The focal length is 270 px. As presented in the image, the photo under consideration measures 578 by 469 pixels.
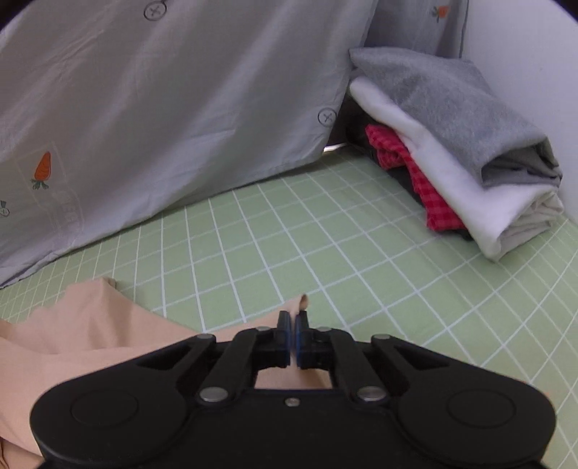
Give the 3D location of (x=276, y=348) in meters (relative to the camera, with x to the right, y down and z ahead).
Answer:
(-0.006, 0.036, 0.093)

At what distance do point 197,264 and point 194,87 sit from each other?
22.3cm

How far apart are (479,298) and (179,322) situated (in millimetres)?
287

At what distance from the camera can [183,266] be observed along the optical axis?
0.285m

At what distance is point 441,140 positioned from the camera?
20.9cm

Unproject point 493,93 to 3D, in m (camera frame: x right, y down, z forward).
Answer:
(0.321, -0.253, 0.286)

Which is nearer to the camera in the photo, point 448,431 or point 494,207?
point 448,431

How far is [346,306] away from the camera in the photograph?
0.227m

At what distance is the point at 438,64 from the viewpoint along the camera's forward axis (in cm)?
26.9

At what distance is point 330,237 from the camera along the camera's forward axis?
0.292 meters

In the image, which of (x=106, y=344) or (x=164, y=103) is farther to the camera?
(x=164, y=103)

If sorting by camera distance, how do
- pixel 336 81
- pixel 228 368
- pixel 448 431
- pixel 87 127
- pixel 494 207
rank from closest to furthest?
1. pixel 448 431
2. pixel 228 368
3. pixel 494 207
4. pixel 87 127
5. pixel 336 81

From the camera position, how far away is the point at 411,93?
0.231 metres

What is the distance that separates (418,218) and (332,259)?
12.7 cm

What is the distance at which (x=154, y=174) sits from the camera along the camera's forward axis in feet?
1.109

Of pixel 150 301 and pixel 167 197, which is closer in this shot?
pixel 150 301

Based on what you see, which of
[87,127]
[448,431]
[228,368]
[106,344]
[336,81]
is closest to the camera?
[448,431]

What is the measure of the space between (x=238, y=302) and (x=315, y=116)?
10.89 inches

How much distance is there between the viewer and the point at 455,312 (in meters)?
0.204

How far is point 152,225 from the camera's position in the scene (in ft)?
1.162

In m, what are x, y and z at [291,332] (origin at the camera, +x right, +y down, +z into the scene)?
(-0.001, 0.035, 0.112)

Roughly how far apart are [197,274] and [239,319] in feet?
0.263

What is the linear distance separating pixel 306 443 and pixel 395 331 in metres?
0.182
